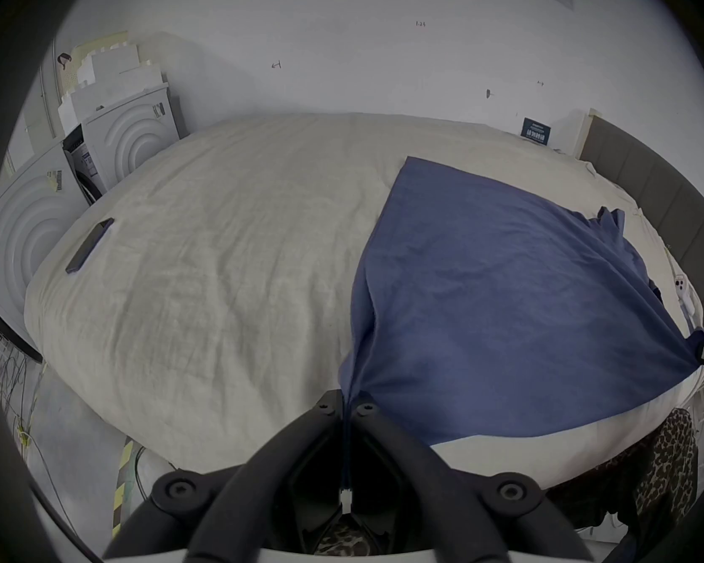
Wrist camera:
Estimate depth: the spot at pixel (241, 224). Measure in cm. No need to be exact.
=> That's 31 cm.
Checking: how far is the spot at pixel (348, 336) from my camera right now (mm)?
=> I'd estimate 202 mm.
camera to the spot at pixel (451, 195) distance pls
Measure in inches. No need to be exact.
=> That's 14 in.
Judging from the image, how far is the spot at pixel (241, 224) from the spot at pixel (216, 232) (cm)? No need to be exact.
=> The distance is about 4 cm.
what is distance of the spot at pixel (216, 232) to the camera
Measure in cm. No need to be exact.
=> Depth: 30 cm.
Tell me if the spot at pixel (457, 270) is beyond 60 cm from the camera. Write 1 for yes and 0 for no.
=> 0
